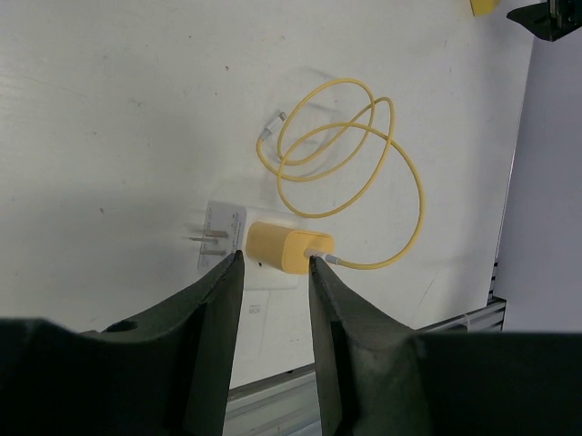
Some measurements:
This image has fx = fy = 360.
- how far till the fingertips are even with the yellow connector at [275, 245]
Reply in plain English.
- Along the gripper's pointing direction, the yellow connector at [275, 245] lies ahead of the fingertips by 4.6 cm.
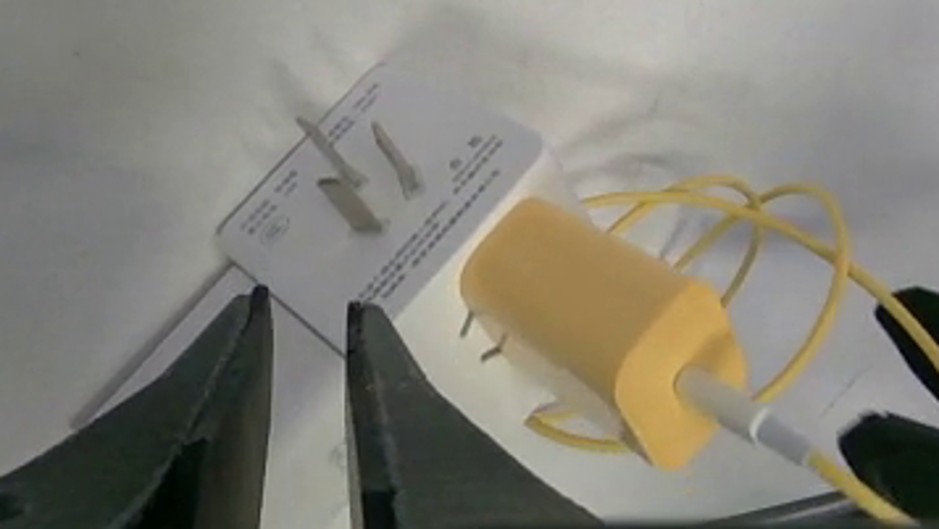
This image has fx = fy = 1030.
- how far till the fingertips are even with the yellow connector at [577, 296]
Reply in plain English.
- Along the gripper's pointing direction, the yellow connector at [577, 296] lies ahead of the fingertips by 2.5 cm.
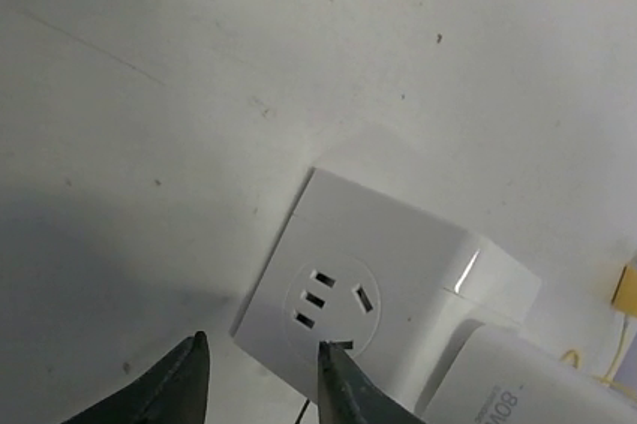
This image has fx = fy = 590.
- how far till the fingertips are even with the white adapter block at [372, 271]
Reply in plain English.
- Along the gripper's pointing direction, the white adapter block at [372, 271] lies ahead of the fingertips by 2.1 cm.
